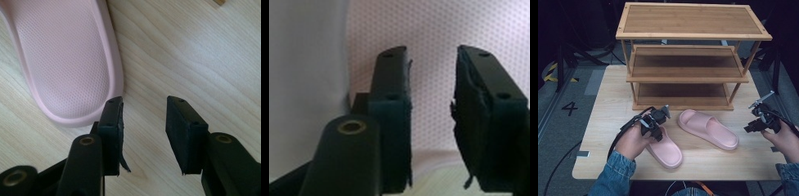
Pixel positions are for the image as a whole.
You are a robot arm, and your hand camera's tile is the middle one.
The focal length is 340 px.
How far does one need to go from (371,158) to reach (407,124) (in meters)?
0.019

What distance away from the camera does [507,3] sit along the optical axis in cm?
14.9

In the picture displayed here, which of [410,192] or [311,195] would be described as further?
[410,192]

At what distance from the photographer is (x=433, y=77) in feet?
0.512

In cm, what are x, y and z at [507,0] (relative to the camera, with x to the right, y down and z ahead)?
(4.9, -4.4, 14.9)

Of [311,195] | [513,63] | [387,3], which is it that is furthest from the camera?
[513,63]

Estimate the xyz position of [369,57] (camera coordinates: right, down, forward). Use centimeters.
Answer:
(-1.3, -1.8, 14.8)

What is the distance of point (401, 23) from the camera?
144 mm

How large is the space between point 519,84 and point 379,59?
86mm

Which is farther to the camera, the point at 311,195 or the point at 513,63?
the point at 513,63

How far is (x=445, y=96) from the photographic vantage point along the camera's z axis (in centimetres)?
16.0

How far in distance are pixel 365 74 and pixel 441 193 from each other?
0.249 feet

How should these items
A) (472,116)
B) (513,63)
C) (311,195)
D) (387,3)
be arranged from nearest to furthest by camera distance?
(311,195) < (472,116) < (387,3) < (513,63)

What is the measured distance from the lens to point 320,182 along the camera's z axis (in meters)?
0.062

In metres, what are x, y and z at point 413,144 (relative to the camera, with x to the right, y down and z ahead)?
(0.007, 0.023, 0.166)

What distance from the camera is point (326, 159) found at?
0.223 feet

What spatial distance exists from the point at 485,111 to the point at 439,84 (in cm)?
7.5

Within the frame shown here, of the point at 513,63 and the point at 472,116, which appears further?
the point at 513,63

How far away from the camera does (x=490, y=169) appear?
8.7 centimetres

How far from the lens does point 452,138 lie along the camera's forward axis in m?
0.167

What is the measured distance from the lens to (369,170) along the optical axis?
6.5 cm

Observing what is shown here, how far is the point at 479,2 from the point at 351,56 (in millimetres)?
61

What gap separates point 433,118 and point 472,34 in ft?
0.143
